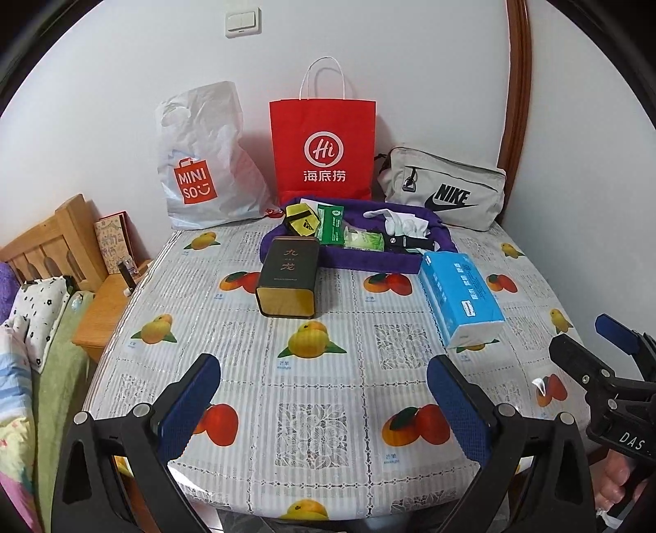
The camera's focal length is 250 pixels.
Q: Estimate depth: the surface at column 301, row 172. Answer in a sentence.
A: It's 0.536 meters away.
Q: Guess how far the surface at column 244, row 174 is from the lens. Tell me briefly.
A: 0.481 meters from the camera.
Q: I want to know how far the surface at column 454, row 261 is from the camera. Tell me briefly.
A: About 0.369 meters.
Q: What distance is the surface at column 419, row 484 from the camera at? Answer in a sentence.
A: It's about 0.190 meters away.
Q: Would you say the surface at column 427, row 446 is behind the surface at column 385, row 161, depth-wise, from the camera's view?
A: No
